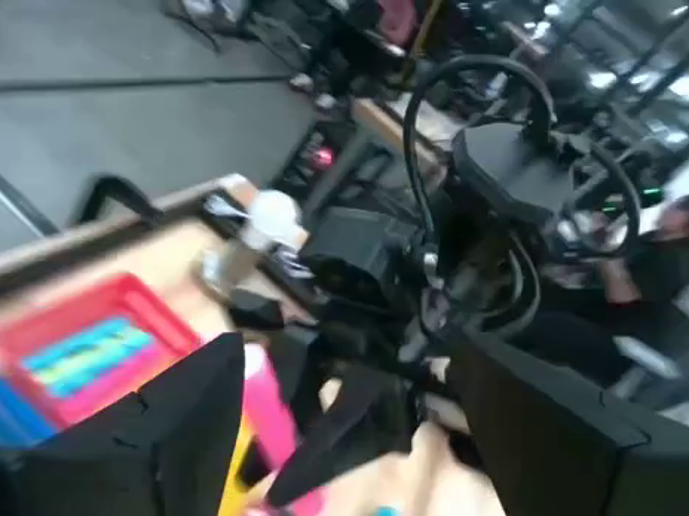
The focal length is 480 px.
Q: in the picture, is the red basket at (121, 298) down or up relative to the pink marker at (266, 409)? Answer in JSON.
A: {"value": "up"}
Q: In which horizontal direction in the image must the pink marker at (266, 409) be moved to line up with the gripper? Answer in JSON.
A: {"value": "right"}
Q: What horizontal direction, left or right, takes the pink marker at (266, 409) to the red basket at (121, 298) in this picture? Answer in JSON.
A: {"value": "left"}
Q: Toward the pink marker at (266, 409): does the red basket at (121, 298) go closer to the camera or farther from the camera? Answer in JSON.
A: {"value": "closer"}
